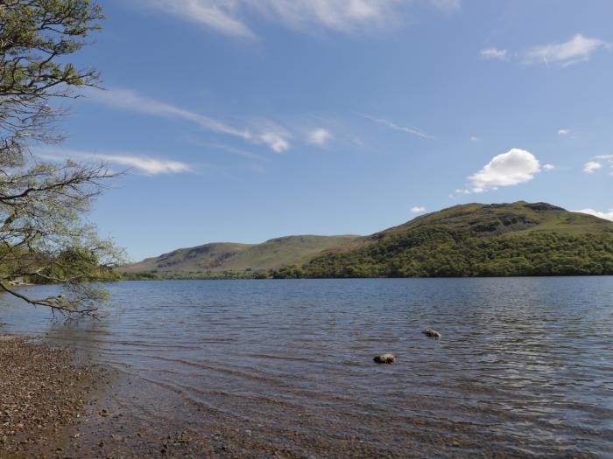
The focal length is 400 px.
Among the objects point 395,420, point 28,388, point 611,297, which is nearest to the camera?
point 395,420

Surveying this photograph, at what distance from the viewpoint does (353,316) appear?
52844 millimetres

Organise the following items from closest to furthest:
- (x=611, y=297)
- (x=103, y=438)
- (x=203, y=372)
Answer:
(x=103, y=438), (x=203, y=372), (x=611, y=297)

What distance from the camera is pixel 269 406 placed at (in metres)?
16.8

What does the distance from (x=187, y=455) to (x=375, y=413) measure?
7578 millimetres

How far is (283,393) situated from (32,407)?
10006mm

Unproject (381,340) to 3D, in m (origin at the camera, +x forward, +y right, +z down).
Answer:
(33.84, 6.35, 9.43)

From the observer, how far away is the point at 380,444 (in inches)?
512

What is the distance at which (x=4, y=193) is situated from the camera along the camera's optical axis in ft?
66.7

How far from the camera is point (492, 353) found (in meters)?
27.8

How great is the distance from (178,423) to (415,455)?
8.37 metres

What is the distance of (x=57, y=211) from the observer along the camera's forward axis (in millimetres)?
22344

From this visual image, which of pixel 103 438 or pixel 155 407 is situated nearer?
pixel 103 438

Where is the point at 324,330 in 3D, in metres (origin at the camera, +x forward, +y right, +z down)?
(39.88, 1.79, 10.15)

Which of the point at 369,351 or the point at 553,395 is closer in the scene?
the point at 553,395

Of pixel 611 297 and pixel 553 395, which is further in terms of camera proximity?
pixel 611 297

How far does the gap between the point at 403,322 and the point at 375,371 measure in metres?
24.6

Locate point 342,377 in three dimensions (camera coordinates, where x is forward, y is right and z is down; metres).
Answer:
(21.78, 1.98, 8.08)

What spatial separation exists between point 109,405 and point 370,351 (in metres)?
18.1

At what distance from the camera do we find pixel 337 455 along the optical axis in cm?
1217

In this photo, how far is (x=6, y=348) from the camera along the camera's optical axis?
95.9 feet

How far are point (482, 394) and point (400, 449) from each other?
7.84 metres

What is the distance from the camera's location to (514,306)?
61938 mm
